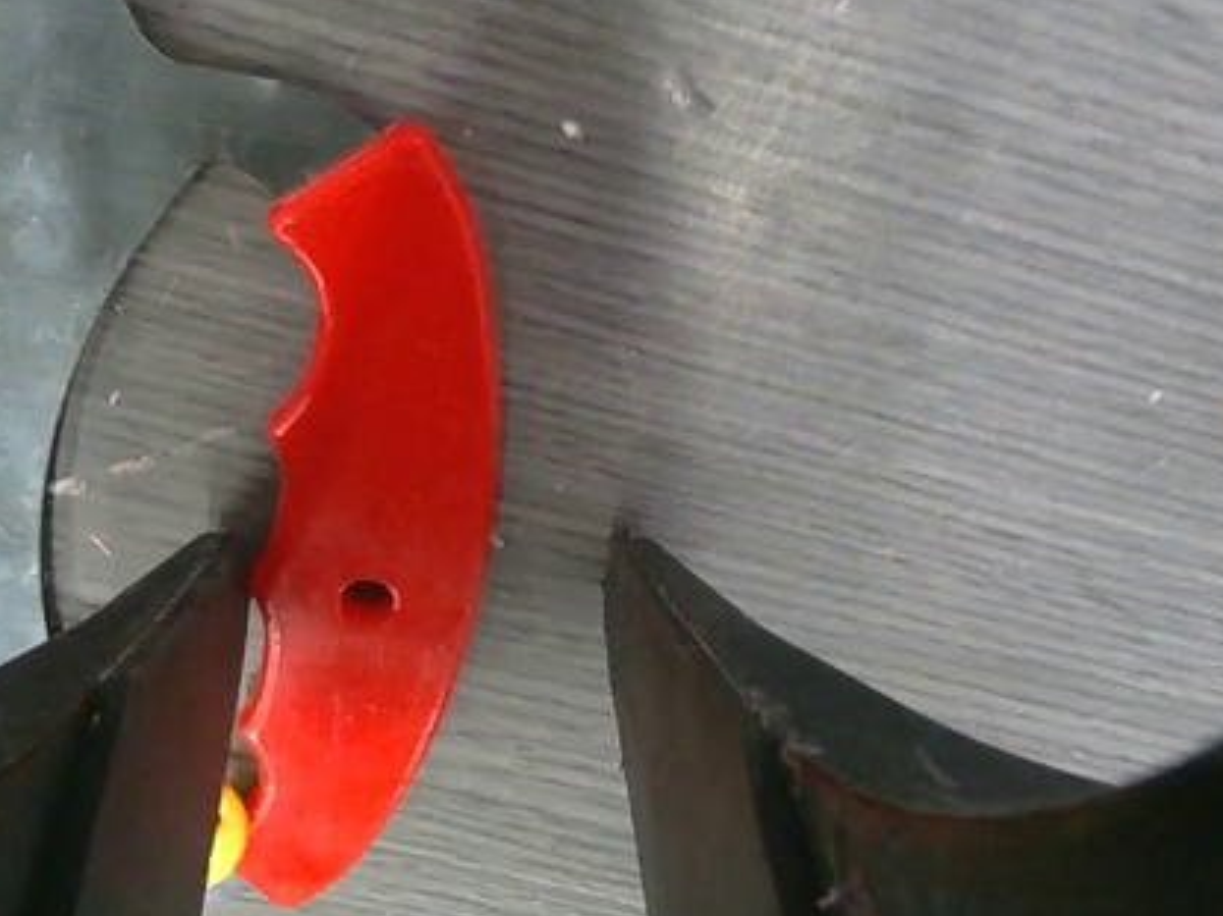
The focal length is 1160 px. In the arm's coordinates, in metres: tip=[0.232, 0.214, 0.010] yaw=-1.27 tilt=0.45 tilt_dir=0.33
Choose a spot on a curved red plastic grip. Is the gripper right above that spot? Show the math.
Curved red plastic grip: pixel (387, 437)
Where the gripper would land: (424, 561)
Gap right in the picture: about -0.003 m
Gap up in the picture: about 0.020 m
Picture right, in the arm's axes = (cos(yaw), sin(yaw)) = (cos(-1.27), sin(-1.27)) = (0.296, -0.955)
Picture up, in the arm's axes = (-sin(yaw), cos(yaw)) = (0.955, 0.296)
Move = gap right * picture right + gap up * picture up = -0.003 * (0.296, -0.955) + 0.020 * (0.955, 0.296) = (0.018, 0.009) m
Goal = tip + move = (0.232, 0.214) + (0.018, 0.009) = (0.250, 0.223) m
Length of the move = sqrt(0.018^2 + 0.009^2) = 0.02012 m
Lined up (within 0.02 m)? 0.02012 >= 0.02, so no
